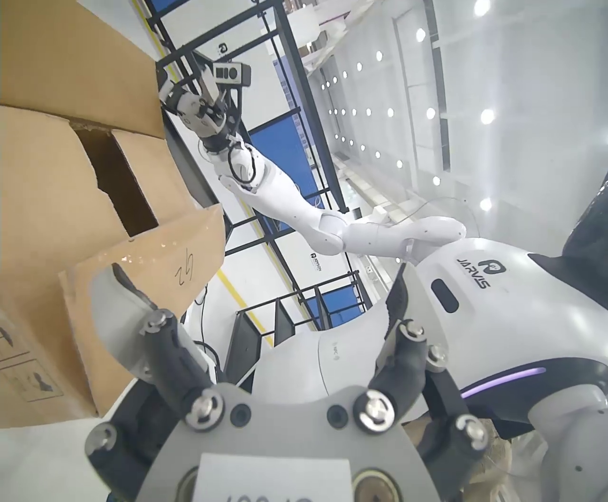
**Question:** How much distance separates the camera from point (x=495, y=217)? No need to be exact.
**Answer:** 419 cm

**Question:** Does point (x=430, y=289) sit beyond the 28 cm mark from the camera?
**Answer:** Yes

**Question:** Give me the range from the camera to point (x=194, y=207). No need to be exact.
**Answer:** 40 cm

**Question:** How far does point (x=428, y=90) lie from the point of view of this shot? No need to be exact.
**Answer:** 395 cm

